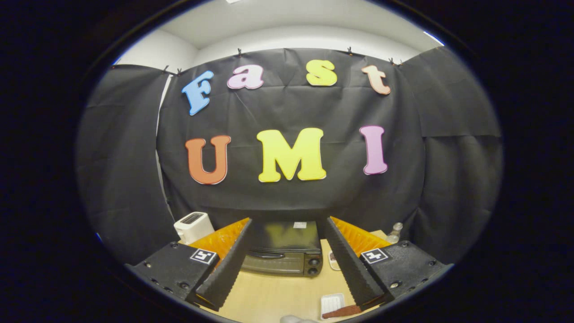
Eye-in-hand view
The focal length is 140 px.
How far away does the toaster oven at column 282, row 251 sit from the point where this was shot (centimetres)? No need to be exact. Looks like 36 cm.
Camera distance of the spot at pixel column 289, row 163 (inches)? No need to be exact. 29 in from the camera.
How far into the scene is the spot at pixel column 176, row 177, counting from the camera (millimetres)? Maybe 710 mm.
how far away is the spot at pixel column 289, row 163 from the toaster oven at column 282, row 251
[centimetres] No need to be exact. About 49 cm.
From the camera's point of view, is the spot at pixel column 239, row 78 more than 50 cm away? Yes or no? yes
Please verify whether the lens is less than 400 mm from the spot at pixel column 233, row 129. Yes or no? no
